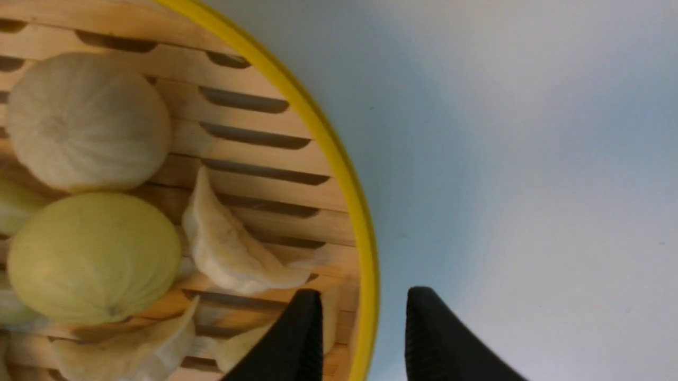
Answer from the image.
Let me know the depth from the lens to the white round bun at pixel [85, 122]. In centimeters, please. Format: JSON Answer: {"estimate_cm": 15.8}
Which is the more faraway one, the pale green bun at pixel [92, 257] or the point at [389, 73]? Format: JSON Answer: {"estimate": "point at [389, 73]"}
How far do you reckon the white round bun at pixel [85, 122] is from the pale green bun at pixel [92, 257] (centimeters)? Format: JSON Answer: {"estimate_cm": 4.5}
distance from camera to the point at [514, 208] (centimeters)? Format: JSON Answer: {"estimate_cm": 22.4}
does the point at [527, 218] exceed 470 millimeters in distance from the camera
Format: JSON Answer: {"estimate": false}
